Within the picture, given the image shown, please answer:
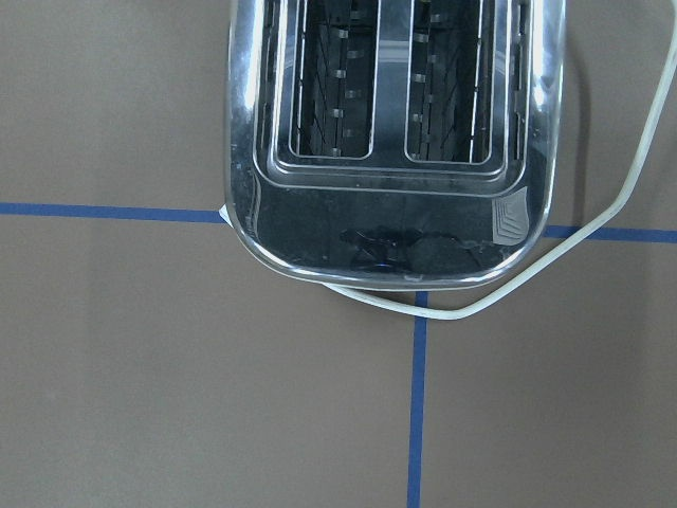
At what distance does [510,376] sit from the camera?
38.8cm

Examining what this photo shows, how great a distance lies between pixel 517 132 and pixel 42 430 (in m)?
0.428

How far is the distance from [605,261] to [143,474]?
0.411 metres

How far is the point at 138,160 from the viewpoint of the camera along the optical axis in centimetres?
41.5

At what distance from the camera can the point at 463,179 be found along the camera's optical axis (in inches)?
8.57

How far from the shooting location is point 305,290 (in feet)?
1.317

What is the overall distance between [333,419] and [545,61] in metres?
0.296

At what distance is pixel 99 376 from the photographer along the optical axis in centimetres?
40.8

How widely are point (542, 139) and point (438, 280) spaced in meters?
0.078

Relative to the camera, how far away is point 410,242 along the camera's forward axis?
0.713 ft

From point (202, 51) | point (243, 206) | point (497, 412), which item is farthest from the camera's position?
point (202, 51)

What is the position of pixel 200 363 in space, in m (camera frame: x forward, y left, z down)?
(0.403, 0.113, 0.088)

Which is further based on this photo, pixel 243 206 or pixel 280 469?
pixel 280 469

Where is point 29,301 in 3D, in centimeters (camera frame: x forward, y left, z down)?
(41.5, 26.2, 3.8)

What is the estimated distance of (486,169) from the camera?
21.8 centimetres

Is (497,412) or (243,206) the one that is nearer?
(243,206)

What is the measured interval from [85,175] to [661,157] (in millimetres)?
473

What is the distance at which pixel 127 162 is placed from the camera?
1.363 ft

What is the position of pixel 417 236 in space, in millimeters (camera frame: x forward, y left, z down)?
(217, -35, -9)

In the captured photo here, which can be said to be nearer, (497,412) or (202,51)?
(497,412)

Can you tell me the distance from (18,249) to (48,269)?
0.105 feet

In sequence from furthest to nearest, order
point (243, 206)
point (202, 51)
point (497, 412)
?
point (202, 51)
point (497, 412)
point (243, 206)

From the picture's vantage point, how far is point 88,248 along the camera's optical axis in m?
0.414
